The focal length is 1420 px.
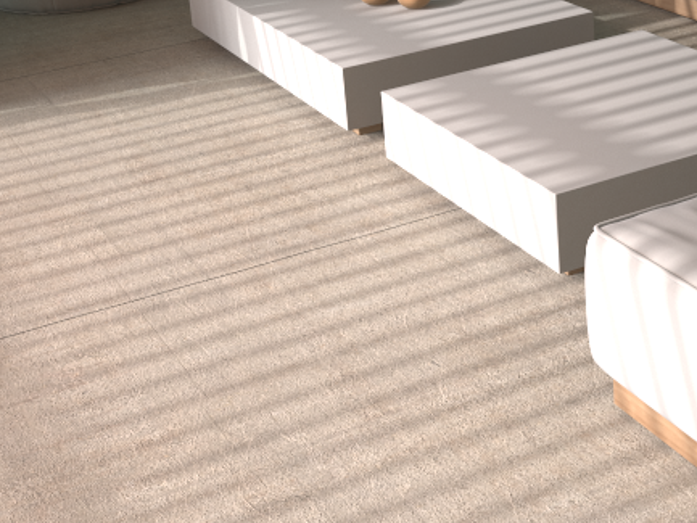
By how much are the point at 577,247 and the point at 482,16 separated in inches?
57.7

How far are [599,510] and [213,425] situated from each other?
2.67 feet

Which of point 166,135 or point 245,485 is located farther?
point 166,135

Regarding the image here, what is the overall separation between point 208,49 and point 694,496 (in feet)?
10.5

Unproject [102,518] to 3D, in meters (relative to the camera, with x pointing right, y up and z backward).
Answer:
(-0.45, -0.46, -2.74)

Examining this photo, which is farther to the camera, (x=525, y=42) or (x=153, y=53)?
(x=153, y=53)

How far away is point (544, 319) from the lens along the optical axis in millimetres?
3247

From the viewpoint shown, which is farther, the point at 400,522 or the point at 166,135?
the point at 166,135

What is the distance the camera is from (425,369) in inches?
122

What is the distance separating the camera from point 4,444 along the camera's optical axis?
9.82ft

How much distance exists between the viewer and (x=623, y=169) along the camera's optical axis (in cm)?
333

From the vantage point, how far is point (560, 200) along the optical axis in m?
3.25

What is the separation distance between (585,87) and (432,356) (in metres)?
1.09

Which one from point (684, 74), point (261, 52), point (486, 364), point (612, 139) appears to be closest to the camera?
point (486, 364)

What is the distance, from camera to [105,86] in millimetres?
5057

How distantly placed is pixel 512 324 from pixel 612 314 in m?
0.55

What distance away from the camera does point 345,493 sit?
2.73 m

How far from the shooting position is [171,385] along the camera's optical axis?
3.14 m

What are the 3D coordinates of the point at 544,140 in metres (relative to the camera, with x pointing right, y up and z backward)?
(0.49, 0.30, -3.54)

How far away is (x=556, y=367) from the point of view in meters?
3.06

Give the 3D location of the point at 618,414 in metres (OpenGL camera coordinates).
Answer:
(0.53, -0.30, -2.88)

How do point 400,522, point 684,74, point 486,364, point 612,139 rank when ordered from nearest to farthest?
point 400,522 → point 486,364 → point 612,139 → point 684,74

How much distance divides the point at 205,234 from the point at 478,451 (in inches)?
50.2
